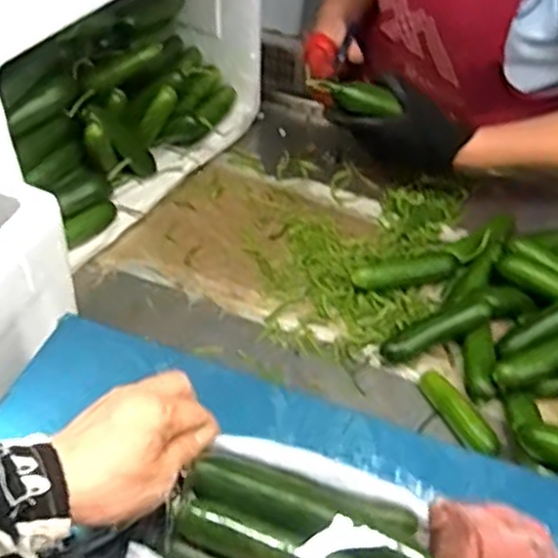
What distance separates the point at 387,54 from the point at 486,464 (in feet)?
2.037

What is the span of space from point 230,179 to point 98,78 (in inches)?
8.62

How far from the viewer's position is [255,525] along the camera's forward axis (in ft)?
1.346

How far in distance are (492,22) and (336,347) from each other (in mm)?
410

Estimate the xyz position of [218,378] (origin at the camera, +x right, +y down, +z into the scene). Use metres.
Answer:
(-0.046, 0.075, 0.553)

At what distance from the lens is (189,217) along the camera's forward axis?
93.3 centimetres

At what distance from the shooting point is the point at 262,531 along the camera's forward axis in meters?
0.408

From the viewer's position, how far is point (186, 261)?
0.880 metres

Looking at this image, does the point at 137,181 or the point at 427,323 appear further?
the point at 137,181

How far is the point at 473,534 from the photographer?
399 millimetres

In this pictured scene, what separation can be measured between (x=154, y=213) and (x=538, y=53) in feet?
1.629

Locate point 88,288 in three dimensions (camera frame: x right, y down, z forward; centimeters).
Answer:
(-22.2, 1.1, 85.0)

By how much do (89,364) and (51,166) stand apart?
34.1 cm

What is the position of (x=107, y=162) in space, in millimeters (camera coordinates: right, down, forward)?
(-196, -133, 842)

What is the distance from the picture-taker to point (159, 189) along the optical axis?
3.083 ft

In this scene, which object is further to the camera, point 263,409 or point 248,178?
point 248,178

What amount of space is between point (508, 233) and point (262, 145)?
371 millimetres

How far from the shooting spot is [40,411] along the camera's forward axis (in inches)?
20.55

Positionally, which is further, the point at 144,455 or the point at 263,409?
the point at 263,409

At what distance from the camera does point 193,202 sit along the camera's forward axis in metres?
0.954

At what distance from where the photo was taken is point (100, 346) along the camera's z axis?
565 millimetres

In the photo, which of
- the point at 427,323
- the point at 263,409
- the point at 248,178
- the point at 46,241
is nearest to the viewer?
the point at 263,409

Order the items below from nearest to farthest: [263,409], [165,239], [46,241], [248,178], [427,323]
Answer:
[263,409] → [46,241] → [427,323] → [165,239] → [248,178]
